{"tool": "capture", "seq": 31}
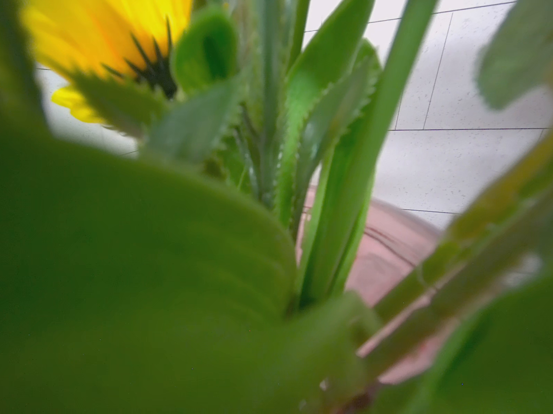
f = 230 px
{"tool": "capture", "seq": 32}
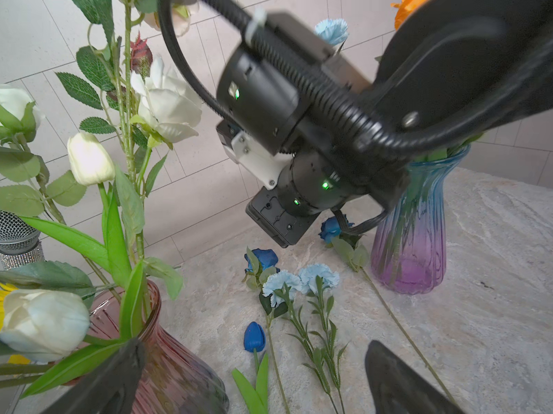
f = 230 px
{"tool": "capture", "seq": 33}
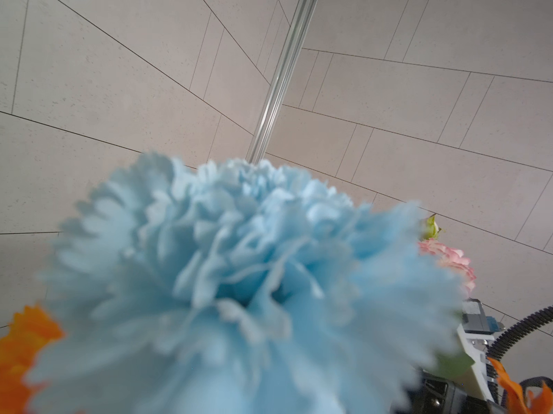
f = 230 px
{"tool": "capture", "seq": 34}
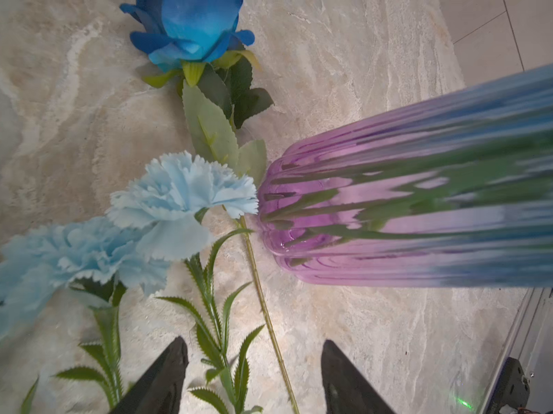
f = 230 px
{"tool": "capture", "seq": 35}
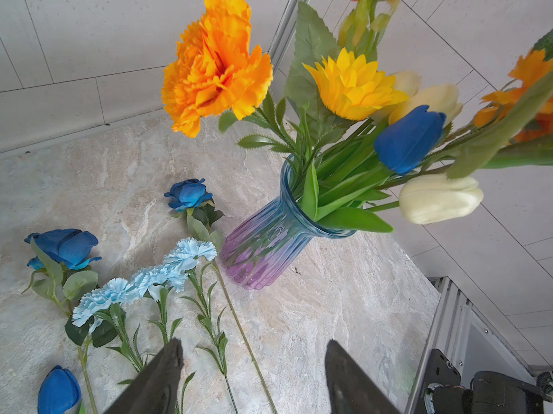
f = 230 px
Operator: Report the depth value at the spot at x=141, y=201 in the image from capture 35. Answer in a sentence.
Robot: The picture puts the spot at x=141, y=201 in the image from capture 35 at a depth of 36.3 centimeters.
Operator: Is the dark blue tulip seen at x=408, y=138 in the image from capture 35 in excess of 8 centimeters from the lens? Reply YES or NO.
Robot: YES.
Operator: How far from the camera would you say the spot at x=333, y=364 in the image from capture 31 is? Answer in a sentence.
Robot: The depth of the spot at x=333, y=364 in the image from capture 31 is 7.8 centimeters.
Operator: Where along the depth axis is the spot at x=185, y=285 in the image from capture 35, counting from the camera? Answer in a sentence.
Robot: Seen from the camera, the spot at x=185, y=285 in the image from capture 35 lies at a depth of 33.6 centimeters.
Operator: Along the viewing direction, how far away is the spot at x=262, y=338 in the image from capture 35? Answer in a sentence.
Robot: The spot at x=262, y=338 in the image from capture 35 is at a depth of 35.6 centimeters.
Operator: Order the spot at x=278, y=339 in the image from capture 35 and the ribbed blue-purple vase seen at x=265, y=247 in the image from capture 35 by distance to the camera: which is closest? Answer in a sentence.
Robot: Between the spot at x=278, y=339 in the image from capture 35 and the ribbed blue-purple vase seen at x=265, y=247 in the image from capture 35, the one closer to the camera is the ribbed blue-purple vase seen at x=265, y=247 in the image from capture 35.
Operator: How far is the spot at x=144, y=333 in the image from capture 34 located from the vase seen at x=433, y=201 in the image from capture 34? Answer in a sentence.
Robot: The straight-line distance between the spot at x=144, y=333 in the image from capture 34 and the vase seen at x=433, y=201 in the image from capture 34 is 16.5 centimeters.
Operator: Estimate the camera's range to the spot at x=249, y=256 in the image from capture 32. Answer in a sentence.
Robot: The camera depth at the spot at x=249, y=256 in the image from capture 32 is 46.2 centimeters.
